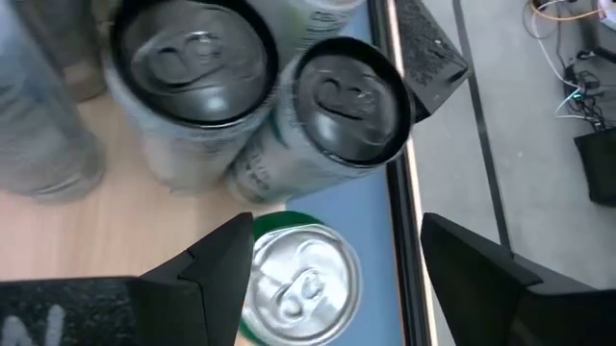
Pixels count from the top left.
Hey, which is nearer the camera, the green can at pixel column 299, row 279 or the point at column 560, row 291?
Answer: point at column 560, row 291
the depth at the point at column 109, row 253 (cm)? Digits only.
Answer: 20.7
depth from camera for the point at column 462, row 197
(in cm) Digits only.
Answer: 149.8
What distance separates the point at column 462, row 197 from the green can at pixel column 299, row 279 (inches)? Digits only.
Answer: 61.0
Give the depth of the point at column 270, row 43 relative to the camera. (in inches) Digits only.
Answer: 4.5
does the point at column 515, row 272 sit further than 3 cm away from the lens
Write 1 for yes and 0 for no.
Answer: 1
